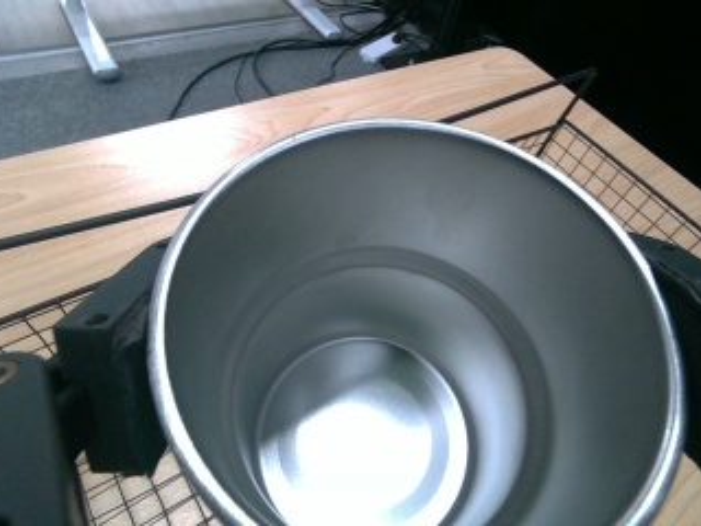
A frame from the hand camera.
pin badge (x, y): Not found.
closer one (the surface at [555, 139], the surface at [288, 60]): The surface at [555, 139].
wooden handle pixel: Can't see any wooden handle.
